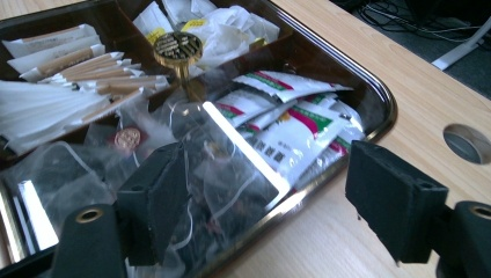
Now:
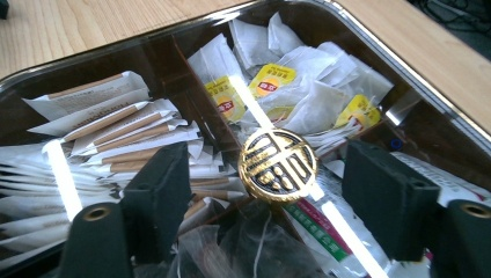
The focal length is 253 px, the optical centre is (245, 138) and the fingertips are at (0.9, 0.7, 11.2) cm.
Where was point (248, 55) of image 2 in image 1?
[175, 14]
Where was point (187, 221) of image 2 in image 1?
[127, 100]
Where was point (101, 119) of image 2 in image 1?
[65, 57]
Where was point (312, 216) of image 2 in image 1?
[223, 107]
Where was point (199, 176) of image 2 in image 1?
[135, 78]
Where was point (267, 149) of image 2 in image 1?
[171, 42]
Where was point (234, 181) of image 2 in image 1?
[160, 78]
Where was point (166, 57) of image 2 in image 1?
[113, 19]
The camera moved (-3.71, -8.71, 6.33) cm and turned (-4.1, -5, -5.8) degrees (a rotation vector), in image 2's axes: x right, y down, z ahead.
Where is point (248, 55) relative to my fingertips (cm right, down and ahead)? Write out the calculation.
Match in image 1: (175, 14)
Lens distortion: small
With the camera's turn undone = (175, 14) rotated by (4.1, 5, 5.8) degrees = (210, -12)
Shift in y = -12 − 55 = -67 px
Pixels from centre = -12 − 138 = -150 px
Depth = (focal length × move down − pixels from centre × move ahead) / shift = (253 × (-8.71) − (-150) × 6.33) / (-67) = (-2203.63 − (-949.5)) / (-67) = -1254.13 / (-67) = 18.7 cm
Right of the camera = (x − centre x) × depth / focal length = (248 − 245) × 18.7 / 253 = 0.2 cm
Down from the camera = (y − centre y) × depth / focal length = (55 − 138) × 18.7 / 253 = -6.1 cm
From the fingertips = (right, down, depth) − fingertips = (0.2, -6.1, 18.7) − (0.9, 0.7, 11.2) = (-0.7, -6.8, 7.5) cm
Would closing now pinch that exact spot? no
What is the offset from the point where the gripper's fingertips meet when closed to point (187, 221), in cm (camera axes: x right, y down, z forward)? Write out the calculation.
Match in image 1: (127, 100)
Lens distortion: small
With the camera's turn undone = (127, 100) rotated by (4.1, 5, 5.8) degrees = (157, 72)
Shift in y = 72 − 221 = -149 px
Pixels from centre = 72 − 138 = -66 px
Depth = (focal length × move down − pixels from centre × move ahead) / shift = (253 × (-8.71) − (-66) × 6.33) / (-149) = (-2203.63 − (-417.78)) / (-149) = -1785.85 / (-149) = 12.0 cm
Right of the camera = (x − centre x) × depth / focal length = (187 − 245) × 12.0 / 253 = -2.8 cm
Down from the camera = (y − centre y) × depth / focal length = (221 − 138) × 12.0 / 253 = 3.9 cm
From the fingertips = (right, down, depth) − fingertips = (-2.8, 3.9, 12.0) − (0.9, 0.7, 11.2) = (-3.7, 3.2, 0.8) cm
Would closing now pinch that exact spot? no
